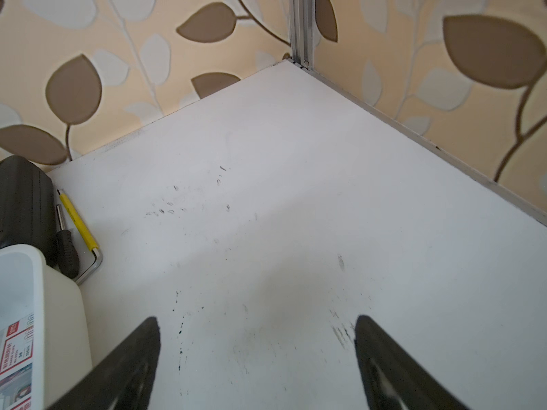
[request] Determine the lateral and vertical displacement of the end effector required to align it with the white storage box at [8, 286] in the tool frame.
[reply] You'd move 24.7 centimetres left and 8.6 centimetres down.
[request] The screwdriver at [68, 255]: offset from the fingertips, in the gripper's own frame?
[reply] Shift 22.9 centimetres left, 9.2 centimetres down and 15.7 centimetres forward.
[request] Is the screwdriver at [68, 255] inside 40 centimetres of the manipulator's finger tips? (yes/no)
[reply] Yes
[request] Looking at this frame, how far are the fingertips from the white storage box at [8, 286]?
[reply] Distance is 28.1 centimetres.
